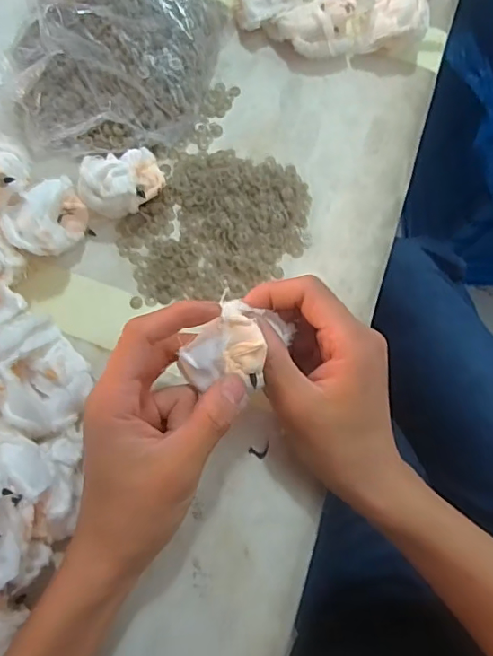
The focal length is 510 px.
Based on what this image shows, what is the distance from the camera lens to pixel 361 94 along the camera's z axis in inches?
16.36

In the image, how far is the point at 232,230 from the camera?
14.59 inches

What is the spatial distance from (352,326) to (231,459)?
0.400 feet

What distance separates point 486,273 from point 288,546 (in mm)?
976

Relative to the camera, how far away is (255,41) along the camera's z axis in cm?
42.4

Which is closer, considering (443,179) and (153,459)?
(153,459)

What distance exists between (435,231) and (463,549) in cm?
80.8

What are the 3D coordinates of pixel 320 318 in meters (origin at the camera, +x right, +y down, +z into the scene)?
(0.040, -0.006, 0.290)

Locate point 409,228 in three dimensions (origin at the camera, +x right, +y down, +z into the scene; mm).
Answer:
(340, -211, 1111)

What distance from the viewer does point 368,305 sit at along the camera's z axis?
37.5 centimetres

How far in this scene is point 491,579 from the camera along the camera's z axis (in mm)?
300

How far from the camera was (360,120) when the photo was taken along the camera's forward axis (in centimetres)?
40.7

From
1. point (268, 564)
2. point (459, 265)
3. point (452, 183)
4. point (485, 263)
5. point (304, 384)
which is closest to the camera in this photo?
point (304, 384)

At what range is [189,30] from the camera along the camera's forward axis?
37.8 cm

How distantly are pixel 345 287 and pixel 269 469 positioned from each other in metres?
0.14

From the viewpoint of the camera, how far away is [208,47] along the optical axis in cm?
39.3

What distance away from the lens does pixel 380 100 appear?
0.41 metres

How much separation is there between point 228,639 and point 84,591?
0.10m

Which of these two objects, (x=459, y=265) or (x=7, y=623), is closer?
(x=7, y=623)

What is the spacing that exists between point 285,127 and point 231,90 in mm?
56

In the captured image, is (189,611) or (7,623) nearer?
(7,623)

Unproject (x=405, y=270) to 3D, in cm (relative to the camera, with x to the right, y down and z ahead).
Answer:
(15.3, -5.6, 51.4)

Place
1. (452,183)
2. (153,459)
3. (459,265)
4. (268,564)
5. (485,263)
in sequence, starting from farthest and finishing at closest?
(485,263) > (452,183) > (459,265) > (268,564) > (153,459)
